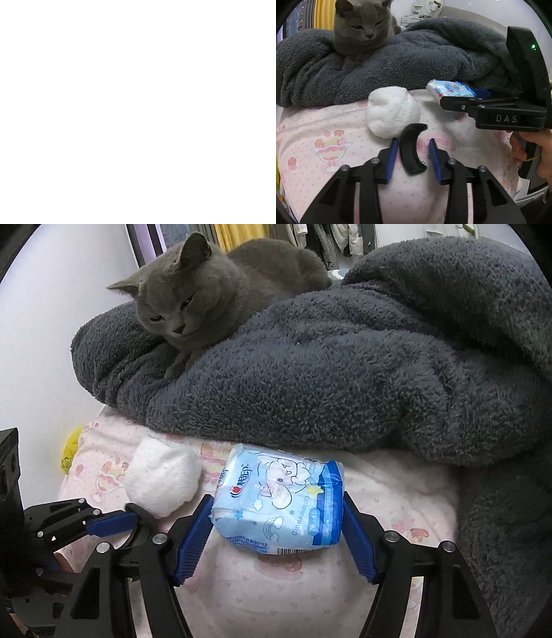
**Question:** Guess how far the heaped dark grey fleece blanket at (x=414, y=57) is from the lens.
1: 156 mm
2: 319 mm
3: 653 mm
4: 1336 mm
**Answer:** 1

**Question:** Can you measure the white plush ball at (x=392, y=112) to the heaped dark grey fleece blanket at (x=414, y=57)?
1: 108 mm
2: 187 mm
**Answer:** 1

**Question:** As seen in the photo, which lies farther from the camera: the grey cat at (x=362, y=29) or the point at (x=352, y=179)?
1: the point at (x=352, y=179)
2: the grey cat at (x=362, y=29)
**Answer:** 2

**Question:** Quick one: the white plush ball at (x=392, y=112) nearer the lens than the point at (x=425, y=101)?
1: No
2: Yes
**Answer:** 2

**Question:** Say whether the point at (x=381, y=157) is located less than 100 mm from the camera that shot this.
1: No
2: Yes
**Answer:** 2

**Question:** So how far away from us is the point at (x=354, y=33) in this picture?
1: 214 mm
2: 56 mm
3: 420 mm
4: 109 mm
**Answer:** 4

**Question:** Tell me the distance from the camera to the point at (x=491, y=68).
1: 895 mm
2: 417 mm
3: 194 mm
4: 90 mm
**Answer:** 3

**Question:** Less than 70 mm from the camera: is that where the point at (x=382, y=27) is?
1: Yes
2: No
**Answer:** 2

